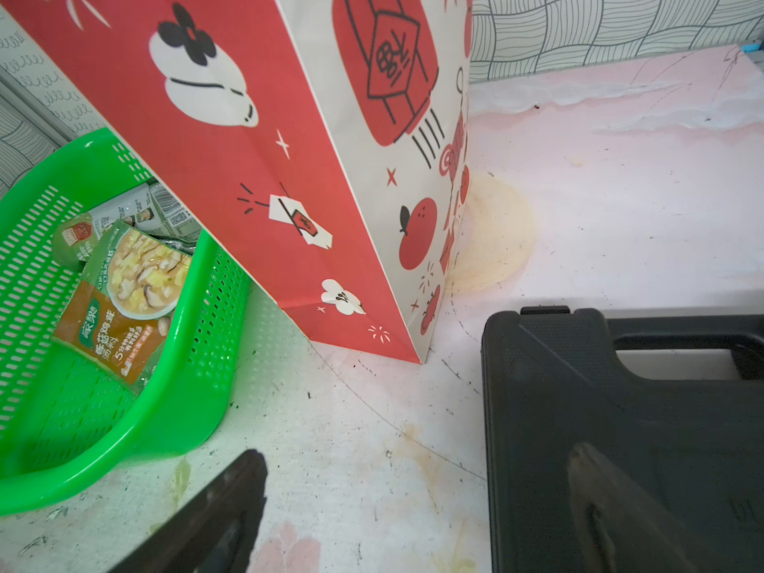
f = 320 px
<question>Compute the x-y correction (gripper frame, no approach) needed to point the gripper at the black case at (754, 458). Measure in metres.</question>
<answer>right: 0.146; down: 0.038</answer>
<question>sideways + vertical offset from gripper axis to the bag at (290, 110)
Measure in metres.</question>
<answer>left: 0.044; up: 0.087</answer>
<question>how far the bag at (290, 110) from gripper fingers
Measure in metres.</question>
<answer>0.115</answer>
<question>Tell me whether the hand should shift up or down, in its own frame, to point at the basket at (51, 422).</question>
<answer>down</answer>
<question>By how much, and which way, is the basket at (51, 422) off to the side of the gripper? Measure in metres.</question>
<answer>left: 0.321</answer>
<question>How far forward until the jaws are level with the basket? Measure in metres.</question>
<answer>0.136</answer>
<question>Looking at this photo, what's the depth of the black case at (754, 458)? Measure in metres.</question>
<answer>0.138</answer>
